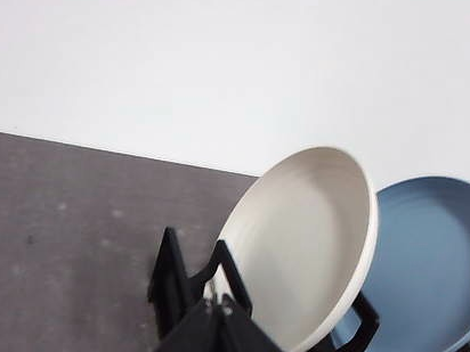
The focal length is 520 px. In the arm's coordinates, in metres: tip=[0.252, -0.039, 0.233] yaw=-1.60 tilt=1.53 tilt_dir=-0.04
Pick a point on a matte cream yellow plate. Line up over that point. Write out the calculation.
Matte cream yellow plate: at (306, 240)
Where the gripper would land: below the image
Error right in the image ≈ 0.112 m
Error up in the image ≈ 0.304 m
Image right, in the arm's axes = (cos(yaw), sin(yaw)) = (cos(-1.60), sin(-1.60)) = (-0.029, -1.000)
Image up, in the arm's axes = (-sin(yaw), cos(yaw)) = (1.000, -0.029)
Move = error right × image right + error up × image up = 0.112 × (-0.029, -1.000) + 0.304 × (1.000, -0.029) = (0.301, -0.121) m
Target = tip + move = (0.252, -0.039) + (0.301, -0.121) = (0.553, -0.160) m
Distance to move = √(0.301² + (-0.121)²) = 0.324 m
Lined up to begin with (within 0.02 m)? 0.324 ≥ 0.02, so no
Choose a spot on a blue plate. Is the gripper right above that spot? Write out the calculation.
Blue plate: at (438, 269)
Where the gripper would land: below the image
Error right in the image ≈ 0.239 m
Error up in the image ≈ 0.306 m
Image right, in the arm's axes = (cos(yaw), sin(yaw)) = (cos(-1.60), sin(-1.60)) = (-0.029, -1.000)
Image up, in the arm's axes = (-sin(yaw), cos(yaw)) = (1.000, -0.029)
Move = error right × image right + error up × image up = 0.239 × (-0.029, -1.000) + 0.306 × (1.000, -0.029) = (0.299, -0.248) m
Target = tip + move = (0.252, -0.039) + (0.299, -0.248) = (0.551, -0.287) m
Distance to move = √(0.299² + (-0.248)²) = 0.388 m
Lined up (within 0.02 m)? 0.388 ≥ 0.02, so no
